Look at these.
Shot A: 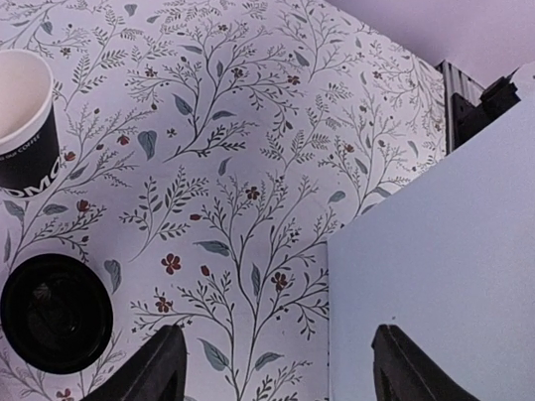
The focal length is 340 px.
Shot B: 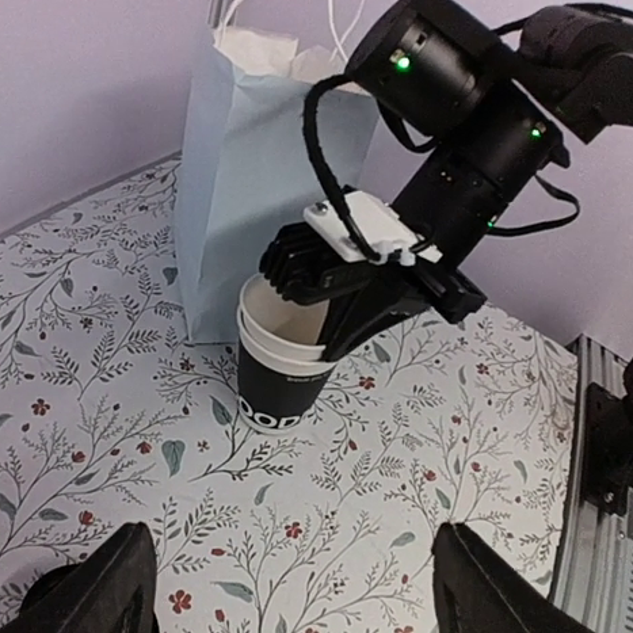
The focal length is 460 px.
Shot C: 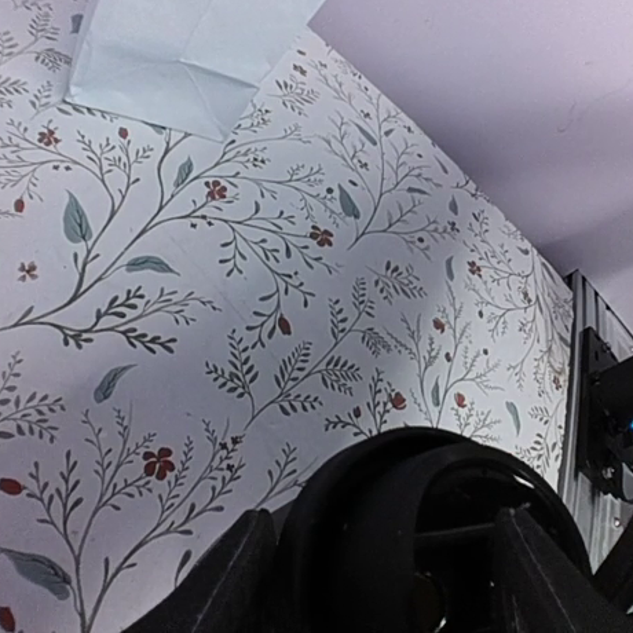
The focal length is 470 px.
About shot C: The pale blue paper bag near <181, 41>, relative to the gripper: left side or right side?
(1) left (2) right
1

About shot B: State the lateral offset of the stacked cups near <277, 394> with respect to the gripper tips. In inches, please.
0.5 inches left

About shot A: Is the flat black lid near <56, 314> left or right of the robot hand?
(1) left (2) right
1

